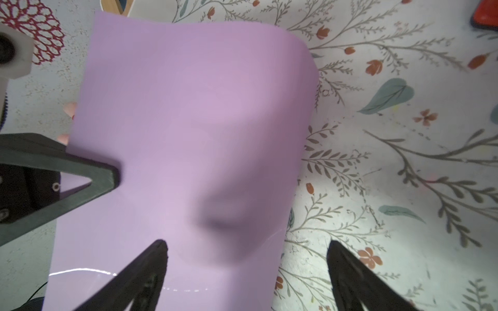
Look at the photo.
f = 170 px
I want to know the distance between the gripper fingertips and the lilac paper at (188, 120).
My estimate: 8.5 centimeters.
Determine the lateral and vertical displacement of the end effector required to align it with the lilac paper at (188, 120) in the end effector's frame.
Move the gripper 4.1 centimeters to the left and 5.2 centimeters up.
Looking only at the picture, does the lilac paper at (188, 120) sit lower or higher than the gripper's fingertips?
In the picture, the lilac paper at (188, 120) appears higher than the gripper's fingertips.
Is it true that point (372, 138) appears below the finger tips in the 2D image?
No.
